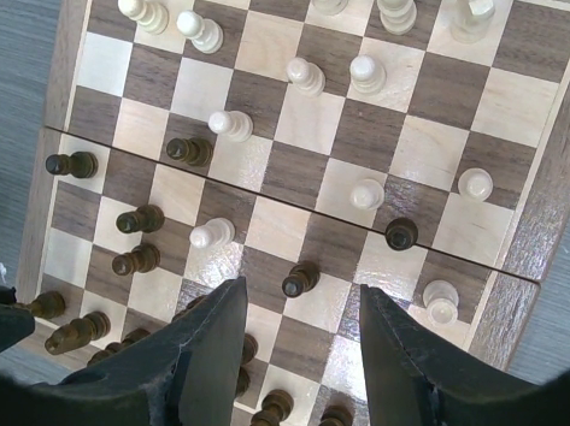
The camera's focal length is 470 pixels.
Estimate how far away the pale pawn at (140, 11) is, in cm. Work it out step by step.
Real size ≈ 2.6 cm
Edges: (118, 2), (167, 23)
Size in pixels = √((167 − 118)² + (23 − 2)²) = 53 px
Depth = focal length × real size / size in pixels = 470 × 2.6 / 53 = 23.1 cm
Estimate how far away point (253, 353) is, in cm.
25.5
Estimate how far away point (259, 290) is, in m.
0.255
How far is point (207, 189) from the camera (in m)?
0.254
